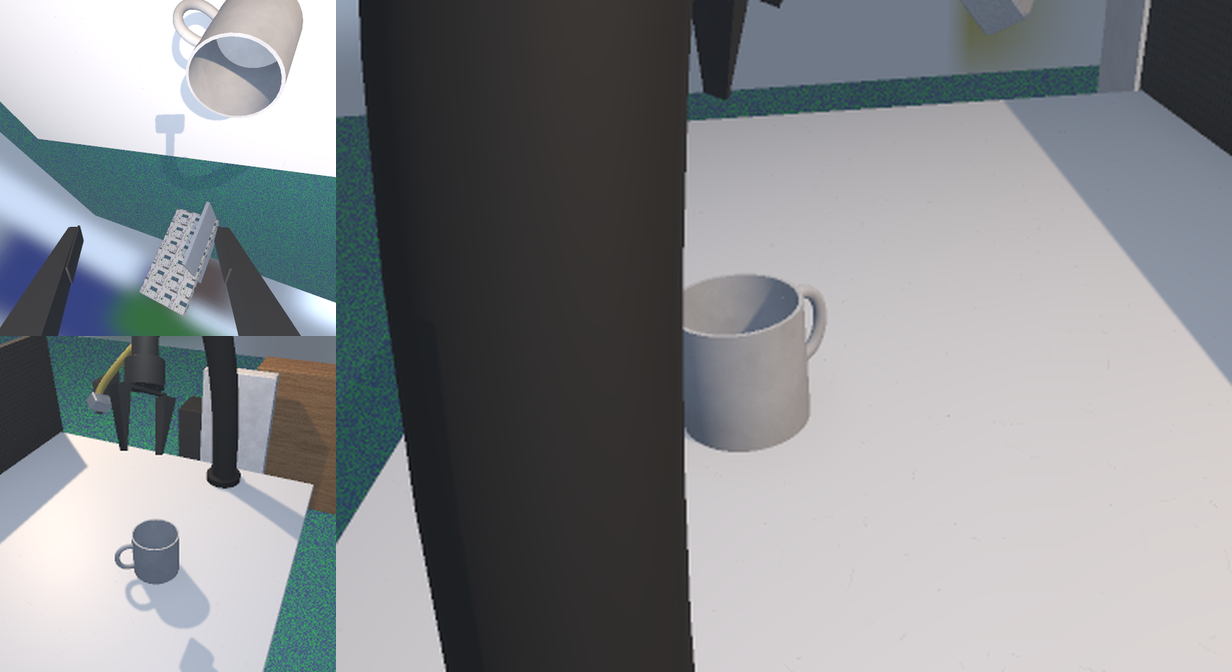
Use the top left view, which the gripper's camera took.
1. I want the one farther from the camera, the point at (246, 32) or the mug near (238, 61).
the mug near (238, 61)
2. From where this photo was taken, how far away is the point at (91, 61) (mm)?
415 millimetres
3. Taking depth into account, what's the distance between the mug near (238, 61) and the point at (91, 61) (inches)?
9.9 inches
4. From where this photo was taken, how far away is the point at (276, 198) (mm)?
2168 millimetres
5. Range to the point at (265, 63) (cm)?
29.7 centimetres
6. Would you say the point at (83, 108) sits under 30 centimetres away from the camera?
no
